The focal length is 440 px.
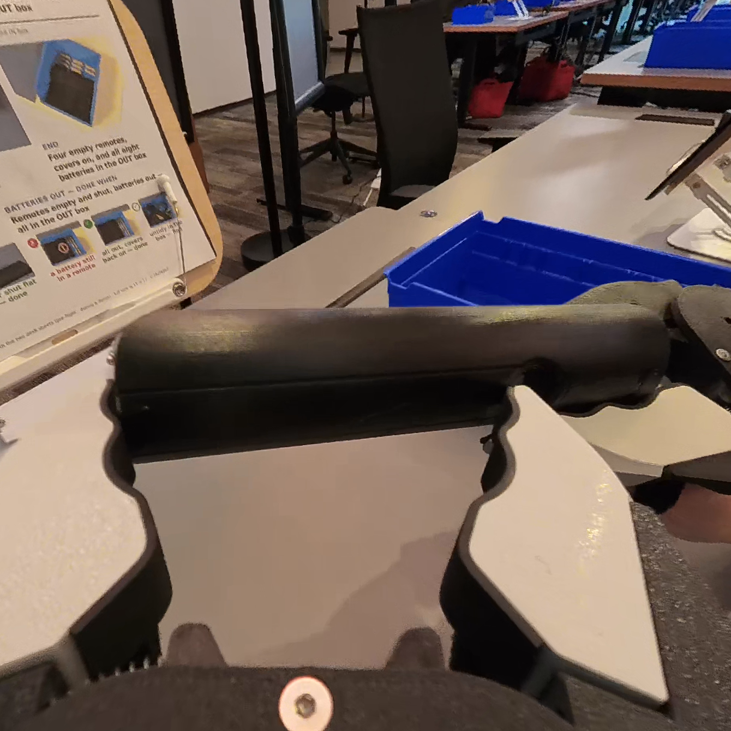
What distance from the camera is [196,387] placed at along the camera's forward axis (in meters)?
0.100

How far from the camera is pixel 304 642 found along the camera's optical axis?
280mm

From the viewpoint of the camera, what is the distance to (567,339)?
146mm

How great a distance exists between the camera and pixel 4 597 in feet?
0.178

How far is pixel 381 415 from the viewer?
125 millimetres

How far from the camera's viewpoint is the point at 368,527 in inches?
13.86

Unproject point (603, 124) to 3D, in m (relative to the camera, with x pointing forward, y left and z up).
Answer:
(1.504, -0.696, 0.715)

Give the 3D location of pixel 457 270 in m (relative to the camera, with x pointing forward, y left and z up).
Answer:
(0.615, -0.114, 0.120)

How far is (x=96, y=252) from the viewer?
32.3cm

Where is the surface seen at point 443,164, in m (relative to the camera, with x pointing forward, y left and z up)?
(1.604, -0.244, 0.668)

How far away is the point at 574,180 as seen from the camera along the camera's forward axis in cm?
110.5

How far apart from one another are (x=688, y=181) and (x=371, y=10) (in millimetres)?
870

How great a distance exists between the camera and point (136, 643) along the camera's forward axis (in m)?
0.063

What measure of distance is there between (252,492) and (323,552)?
0.084m

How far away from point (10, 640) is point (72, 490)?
28 mm

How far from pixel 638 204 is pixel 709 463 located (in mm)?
984
